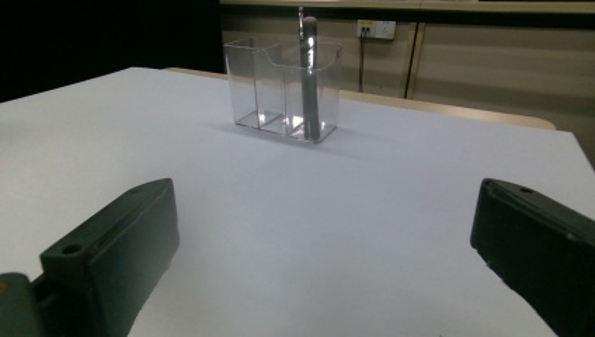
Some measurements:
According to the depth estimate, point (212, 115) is 429mm from the camera.
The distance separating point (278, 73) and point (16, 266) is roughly 271mm.
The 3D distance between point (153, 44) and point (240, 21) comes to 539mm.
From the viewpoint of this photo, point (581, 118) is 1244mm away.
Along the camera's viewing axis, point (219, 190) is 279mm out.
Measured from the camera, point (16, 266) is 210mm away.
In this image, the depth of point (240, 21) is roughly 1663mm.
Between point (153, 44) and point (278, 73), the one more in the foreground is point (278, 73).
